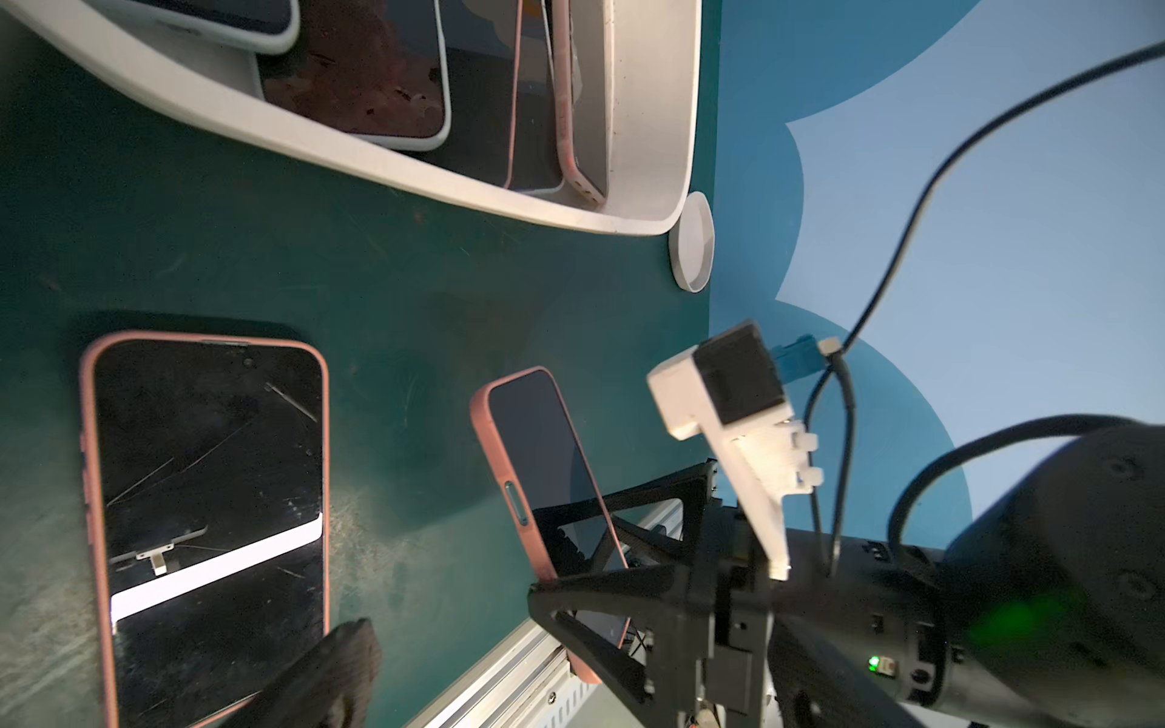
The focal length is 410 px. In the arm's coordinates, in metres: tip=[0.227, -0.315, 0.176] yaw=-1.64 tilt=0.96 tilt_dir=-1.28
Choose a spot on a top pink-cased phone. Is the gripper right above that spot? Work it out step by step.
Top pink-cased phone: at (479, 405)
Going straight down, the gripper lands at: (302, 469)
Error right in the image ≈ 0.053 m
Error up in the image ≈ 0.026 m
Image right, in the arm's axes = (cos(yaw), sin(yaw)) = (cos(-1.64), sin(-1.64)) = (-0.069, -0.998)
Image up, in the arm's axes = (-sin(yaw), cos(yaw)) = (0.998, -0.069)
Move = error right × image right + error up × image up = 0.053 × (-0.069, -0.998) + 0.026 × (0.998, -0.069) = (0.022, -0.055) m
Target = tip + move = (0.227, -0.315) + (0.022, -0.055) = (0.249, -0.370) m
Length of the move = √(0.022² + (-0.055)²) = 0.059 m
Lined up (within 0.02 m)? 0.059 ≥ 0.02, so no
